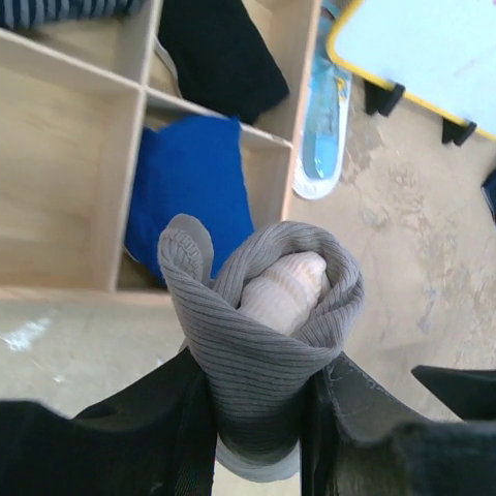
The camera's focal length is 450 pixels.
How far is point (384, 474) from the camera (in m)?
0.040
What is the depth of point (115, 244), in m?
0.228
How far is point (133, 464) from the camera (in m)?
0.051
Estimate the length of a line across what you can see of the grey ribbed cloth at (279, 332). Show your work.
True size ≈ 4.0 cm
Opposite edges: (194, 358), (359, 308)
Size in pixels = √((359 − 194)² + (358 − 308)²) = 172 px
